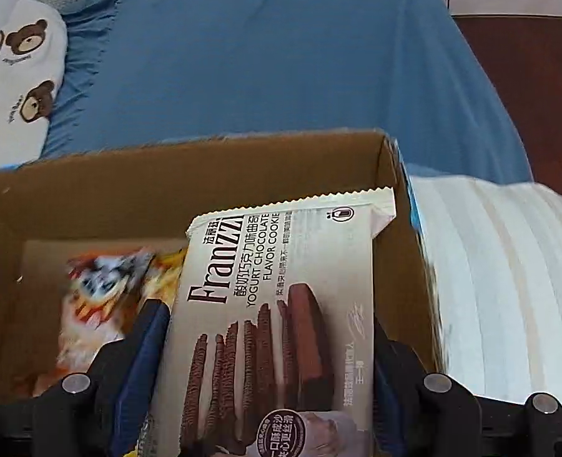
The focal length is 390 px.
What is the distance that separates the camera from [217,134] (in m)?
0.831

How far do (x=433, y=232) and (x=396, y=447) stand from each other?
0.801ft

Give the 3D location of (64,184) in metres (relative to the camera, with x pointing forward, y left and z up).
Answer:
(0.238, 0.151, 0.029)

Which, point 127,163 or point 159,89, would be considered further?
point 159,89

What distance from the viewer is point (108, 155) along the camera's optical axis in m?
0.220

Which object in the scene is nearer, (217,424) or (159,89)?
(217,424)

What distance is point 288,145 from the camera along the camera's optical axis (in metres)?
0.214

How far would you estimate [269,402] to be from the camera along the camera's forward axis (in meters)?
0.091

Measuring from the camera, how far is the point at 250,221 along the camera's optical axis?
0.125m

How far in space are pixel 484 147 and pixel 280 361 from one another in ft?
2.371

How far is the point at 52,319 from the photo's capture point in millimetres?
262

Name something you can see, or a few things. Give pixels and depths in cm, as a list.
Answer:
- striped white blanket [527,284]: 25.5 cm
- bed [290,47]: 90.1 cm

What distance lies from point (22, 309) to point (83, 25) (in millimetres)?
1364

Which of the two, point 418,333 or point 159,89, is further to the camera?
point 159,89

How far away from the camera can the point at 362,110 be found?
0.763 metres

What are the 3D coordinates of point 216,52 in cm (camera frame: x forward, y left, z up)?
(95.6, 16.9, 47.5)

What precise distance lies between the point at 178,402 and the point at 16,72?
4.509ft

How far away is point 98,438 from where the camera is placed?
0.210 ft
